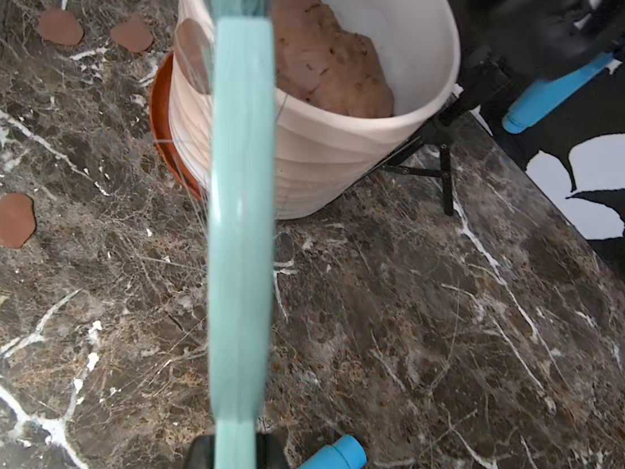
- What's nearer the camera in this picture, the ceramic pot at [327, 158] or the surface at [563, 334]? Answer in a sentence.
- In this photo, of the ceramic pot at [327, 158] and the surface at [563, 334], the one closer to the camera is the ceramic pot at [327, 158].
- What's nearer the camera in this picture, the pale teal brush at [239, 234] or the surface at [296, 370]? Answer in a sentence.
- In this photo, of the pale teal brush at [239, 234] and the surface at [296, 370], the one closer to the camera is the pale teal brush at [239, 234].
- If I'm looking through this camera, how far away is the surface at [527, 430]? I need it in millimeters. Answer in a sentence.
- Looking through the camera, the surface at [527, 430] is about 447 millimeters away.
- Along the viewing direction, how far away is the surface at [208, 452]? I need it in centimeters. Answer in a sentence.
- The camera sees the surface at [208, 452] at a depth of 7.9 centimeters.
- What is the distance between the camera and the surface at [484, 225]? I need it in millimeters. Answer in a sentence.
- The z-distance from the camera to the surface at [484, 225] is 521 millimeters.
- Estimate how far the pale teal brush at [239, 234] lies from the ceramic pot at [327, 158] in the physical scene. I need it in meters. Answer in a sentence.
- distance from the ceramic pot at [327, 158] to the pale teal brush at [239, 234] is roughly 0.206 meters
